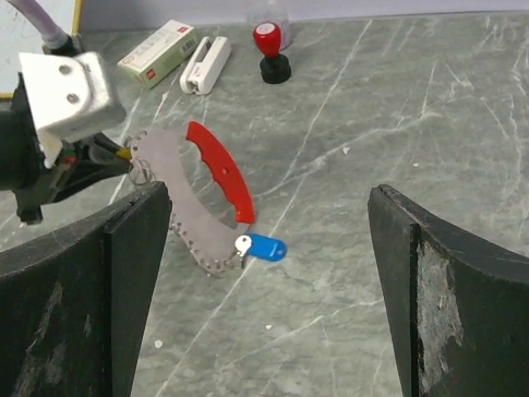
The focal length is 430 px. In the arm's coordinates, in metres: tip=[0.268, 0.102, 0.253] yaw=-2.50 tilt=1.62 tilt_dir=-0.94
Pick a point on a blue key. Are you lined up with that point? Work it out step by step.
Blue key: pixel (268, 249)
Going straight down, the gripper lands at: (341, 375)
Gap right in the image ≈ -0.058 m
Gap up in the image ≈ 0.111 m
Image right, in the arm's axes = (cos(yaw), sin(yaw)) = (cos(-2.50), sin(-2.50)) = (-0.801, -0.598)
Image up, in the arm's axes = (-sin(yaw), cos(yaw)) = (0.598, -0.801)
Move = gap right × image right + gap up × image up = -0.058 × (-0.801, -0.598) + 0.111 × (0.598, -0.801) = (0.113, -0.054) m
Target = tip + move = (0.268, 0.102) + (0.113, -0.054) = (0.381, 0.048) m
Length of the move = √(0.113² + (-0.054)²) = 0.125 m
Lined up (within 0.02 m)? 0.125 ≥ 0.02, so no
